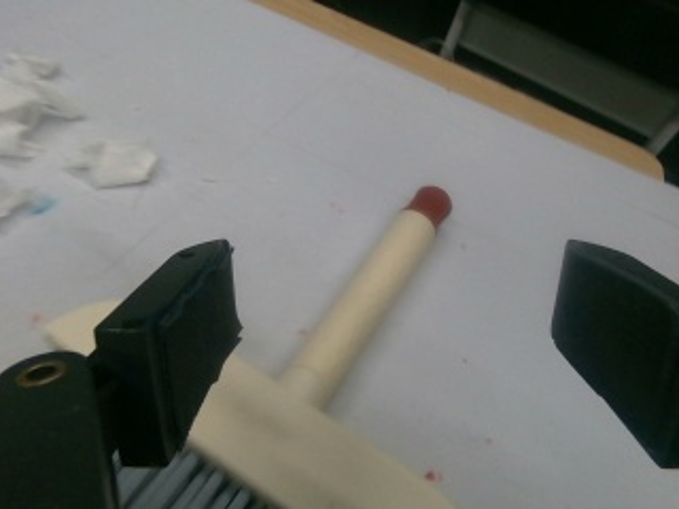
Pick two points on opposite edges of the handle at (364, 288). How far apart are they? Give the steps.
Real size ≈ 2.4 cm
Edge pixels: (350, 278), (392, 307)
Size in the image = √((392 - 350)² + (307 - 278)²) = 51 px
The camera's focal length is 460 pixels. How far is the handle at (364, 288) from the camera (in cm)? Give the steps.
Depth = focal length × real size / size in the image = 460 × 2.4 / 51 = 21.6 cm
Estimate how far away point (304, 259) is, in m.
0.224
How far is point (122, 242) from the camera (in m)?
0.204
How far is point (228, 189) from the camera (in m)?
0.241
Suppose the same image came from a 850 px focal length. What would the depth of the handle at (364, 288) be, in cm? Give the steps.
Depth = focal length × real size / size in the image = 850 × 2.4 / 51 = 40.0 cm
